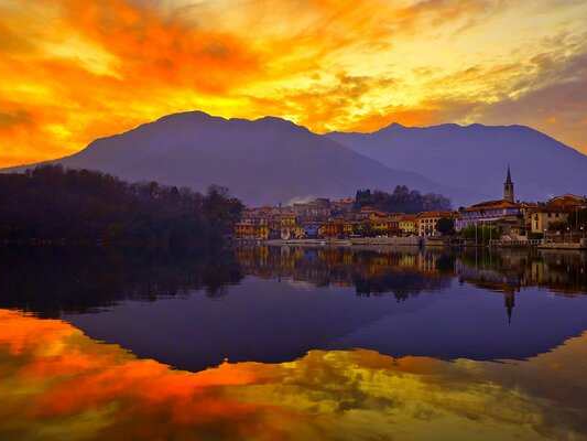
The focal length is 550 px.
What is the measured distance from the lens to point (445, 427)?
26.6 feet

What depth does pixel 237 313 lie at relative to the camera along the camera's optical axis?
19116mm

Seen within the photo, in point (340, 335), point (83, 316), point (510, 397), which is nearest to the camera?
point (510, 397)

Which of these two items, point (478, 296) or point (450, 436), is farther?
point (478, 296)

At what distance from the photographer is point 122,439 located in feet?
25.0

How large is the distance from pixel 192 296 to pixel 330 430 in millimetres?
17048

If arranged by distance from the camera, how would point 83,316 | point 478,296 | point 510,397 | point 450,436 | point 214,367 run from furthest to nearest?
point 478,296 > point 83,316 > point 214,367 > point 510,397 > point 450,436

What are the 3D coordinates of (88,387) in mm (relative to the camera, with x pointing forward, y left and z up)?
(10154, 3780, -3081)

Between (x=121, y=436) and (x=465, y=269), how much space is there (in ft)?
122

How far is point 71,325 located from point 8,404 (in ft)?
24.1

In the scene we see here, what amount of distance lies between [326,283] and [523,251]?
5220cm

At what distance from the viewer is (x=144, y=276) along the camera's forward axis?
3432cm

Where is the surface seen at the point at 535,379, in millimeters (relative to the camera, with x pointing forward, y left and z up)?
(10536, -4589, -3017)

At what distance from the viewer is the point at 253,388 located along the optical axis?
32.9 ft

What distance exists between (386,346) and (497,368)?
293 centimetres

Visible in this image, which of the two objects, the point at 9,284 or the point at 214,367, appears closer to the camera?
the point at 214,367

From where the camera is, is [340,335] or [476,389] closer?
[476,389]

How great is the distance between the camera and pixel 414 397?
9496 mm

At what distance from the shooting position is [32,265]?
143ft

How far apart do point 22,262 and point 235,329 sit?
36765 mm

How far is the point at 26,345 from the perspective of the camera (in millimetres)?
13688

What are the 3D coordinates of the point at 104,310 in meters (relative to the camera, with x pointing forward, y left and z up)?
(19.55, 6.73, -3.19)

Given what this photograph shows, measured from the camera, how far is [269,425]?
8.18m
